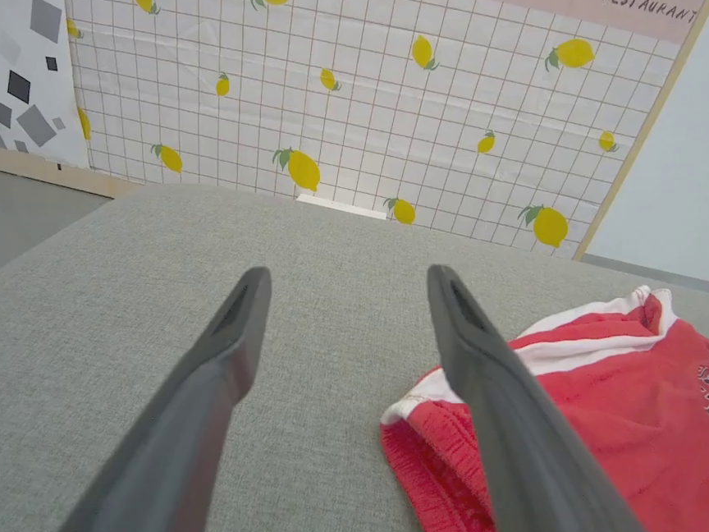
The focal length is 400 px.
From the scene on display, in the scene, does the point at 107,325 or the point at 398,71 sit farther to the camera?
the point at 398,71

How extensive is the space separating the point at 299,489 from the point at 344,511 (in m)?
0.023

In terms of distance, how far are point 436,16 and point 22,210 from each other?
3.526 feet

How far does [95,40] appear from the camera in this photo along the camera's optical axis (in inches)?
32.44

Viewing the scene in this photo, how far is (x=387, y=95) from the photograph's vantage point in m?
0.828

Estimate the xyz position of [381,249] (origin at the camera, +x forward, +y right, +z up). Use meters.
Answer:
(0.384, 0.025, 0.017)

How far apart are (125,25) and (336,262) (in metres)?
0.836

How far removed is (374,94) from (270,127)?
0.248m

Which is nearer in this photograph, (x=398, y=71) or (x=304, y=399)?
(x=304, y=399)

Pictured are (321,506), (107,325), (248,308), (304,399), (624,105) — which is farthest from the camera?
(624,105)

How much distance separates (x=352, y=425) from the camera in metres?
0.221

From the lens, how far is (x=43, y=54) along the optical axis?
2.788 ft

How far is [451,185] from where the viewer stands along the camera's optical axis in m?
0.916

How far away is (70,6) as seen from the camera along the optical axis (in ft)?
2.587

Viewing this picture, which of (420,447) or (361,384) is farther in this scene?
(361,384)

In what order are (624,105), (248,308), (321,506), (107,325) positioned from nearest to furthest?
(248,308)
(321,506)
(107,325)
(624,105)

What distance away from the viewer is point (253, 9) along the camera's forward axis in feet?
2.505

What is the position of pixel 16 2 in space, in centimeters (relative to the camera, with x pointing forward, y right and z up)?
(79.0, -75.1, 58.6)

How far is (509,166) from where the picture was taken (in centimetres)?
87.6

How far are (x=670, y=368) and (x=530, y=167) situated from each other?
0.685m

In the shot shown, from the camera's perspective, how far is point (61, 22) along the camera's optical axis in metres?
0.807

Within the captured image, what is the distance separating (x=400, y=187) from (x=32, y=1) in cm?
91.5

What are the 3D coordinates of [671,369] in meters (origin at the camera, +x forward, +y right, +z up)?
(0.271, 0.209, -0.068)
